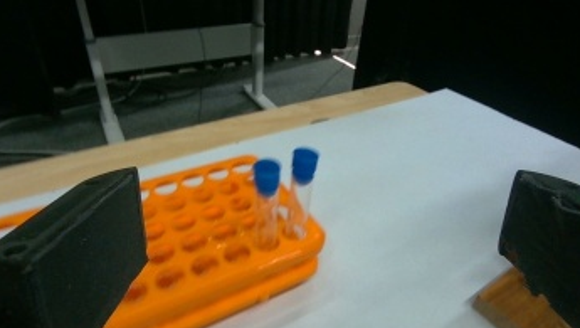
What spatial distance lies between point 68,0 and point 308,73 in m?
1.354

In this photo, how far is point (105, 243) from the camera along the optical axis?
0.227 feet

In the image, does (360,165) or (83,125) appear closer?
(360,165)

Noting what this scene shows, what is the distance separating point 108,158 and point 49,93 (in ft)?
4.052

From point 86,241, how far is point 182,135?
443 millimetres

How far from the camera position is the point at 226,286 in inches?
9.07

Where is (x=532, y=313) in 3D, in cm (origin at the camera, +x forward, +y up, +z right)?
(25.7, -10.6, 17.2)

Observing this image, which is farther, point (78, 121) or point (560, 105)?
point (78, 121)

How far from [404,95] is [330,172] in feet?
1.054

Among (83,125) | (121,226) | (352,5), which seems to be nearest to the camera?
(121,226)

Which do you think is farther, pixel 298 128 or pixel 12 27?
pixel 12 27

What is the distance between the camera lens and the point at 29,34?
4.161 feet

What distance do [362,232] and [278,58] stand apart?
7.464ft

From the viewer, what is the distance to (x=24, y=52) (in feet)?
4.349

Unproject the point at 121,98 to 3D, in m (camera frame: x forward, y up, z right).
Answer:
(1.845, 0.333, -0.856)

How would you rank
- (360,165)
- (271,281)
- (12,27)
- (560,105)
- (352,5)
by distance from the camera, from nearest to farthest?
(271,281)
(360,165)
(560,105)
(12,27)
(352,5)

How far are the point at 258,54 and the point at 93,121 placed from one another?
84.6 cm

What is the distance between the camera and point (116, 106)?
1.795m

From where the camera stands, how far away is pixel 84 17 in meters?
1.373

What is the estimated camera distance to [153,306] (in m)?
0.208

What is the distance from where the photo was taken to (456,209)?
37.0cm

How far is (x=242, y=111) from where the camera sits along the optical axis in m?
1.847

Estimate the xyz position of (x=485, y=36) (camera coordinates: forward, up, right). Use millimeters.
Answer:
(1124, 393, 599)
